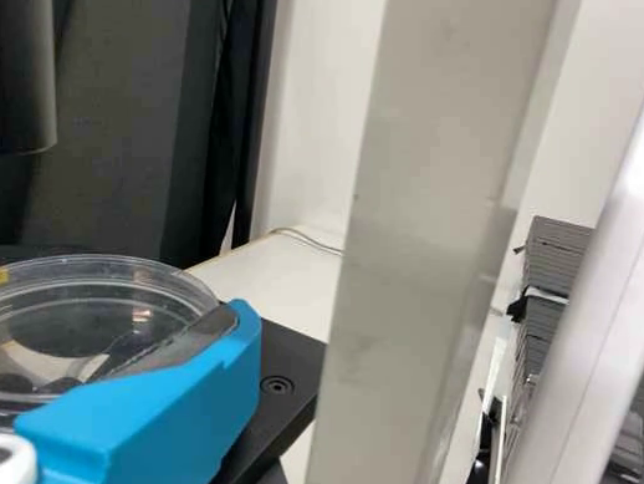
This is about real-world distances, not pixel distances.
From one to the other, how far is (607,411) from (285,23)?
0.885 metres

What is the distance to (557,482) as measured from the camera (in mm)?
154

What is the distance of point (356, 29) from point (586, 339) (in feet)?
2.663

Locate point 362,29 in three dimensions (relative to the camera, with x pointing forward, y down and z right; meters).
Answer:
(0.874, -0.326, 0.062)

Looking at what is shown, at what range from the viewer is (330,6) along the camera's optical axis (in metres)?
0.888

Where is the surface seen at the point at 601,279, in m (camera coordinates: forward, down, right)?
(0.146, 0.010, 0.071)

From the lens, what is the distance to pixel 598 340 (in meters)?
0.146

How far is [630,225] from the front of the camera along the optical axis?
141 millimetres

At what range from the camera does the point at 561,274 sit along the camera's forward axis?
1.074ft

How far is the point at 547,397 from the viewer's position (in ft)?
0.504

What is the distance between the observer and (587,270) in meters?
0.149

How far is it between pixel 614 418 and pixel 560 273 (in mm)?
194

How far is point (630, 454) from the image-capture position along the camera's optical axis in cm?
20.3

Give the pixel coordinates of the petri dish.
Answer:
[64, 319]
